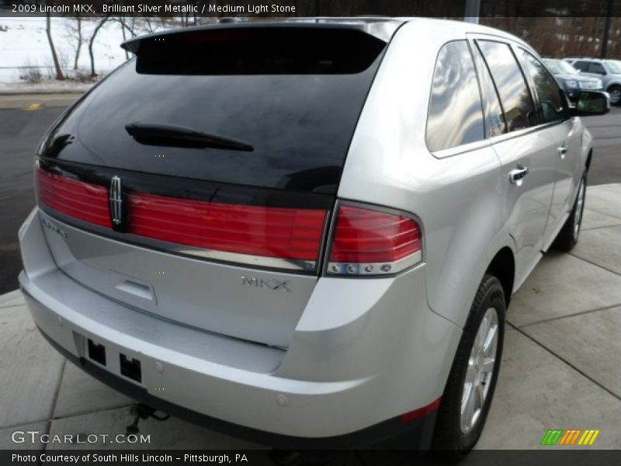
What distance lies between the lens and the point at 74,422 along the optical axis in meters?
2.55

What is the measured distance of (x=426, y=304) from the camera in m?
1.73

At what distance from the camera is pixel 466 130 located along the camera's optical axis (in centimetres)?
217

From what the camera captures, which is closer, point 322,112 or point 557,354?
point 322,112

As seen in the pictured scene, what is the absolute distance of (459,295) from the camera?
1873mm

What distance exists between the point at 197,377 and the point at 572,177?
123 inches

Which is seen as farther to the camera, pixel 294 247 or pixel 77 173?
pixel 77 173

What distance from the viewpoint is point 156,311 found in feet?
6.35

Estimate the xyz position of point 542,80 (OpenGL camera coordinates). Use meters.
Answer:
(1.45, 0.95, -3.46)

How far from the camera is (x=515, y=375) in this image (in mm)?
2893

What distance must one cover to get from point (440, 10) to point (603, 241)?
29.5 m

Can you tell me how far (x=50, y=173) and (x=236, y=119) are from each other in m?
0.90

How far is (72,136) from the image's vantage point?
2203 millimetres

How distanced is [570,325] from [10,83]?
2633cm

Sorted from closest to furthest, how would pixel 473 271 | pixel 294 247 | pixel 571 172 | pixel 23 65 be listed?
pixel 294 247
pixel 473 271
pixel 571 172
pixel 23 65

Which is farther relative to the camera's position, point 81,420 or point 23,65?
point 23,65

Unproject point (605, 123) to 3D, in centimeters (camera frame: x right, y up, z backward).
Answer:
(831, 307, -1559)

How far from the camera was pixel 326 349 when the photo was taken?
157 cm

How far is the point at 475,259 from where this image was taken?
1.98 m

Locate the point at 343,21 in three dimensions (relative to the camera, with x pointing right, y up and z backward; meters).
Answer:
(0.13, 0.82, -2.15)

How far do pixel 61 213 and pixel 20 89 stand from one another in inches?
919

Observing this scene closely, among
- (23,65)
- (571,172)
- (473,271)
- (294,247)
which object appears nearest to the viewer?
(294,247)

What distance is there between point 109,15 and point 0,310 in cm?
3031
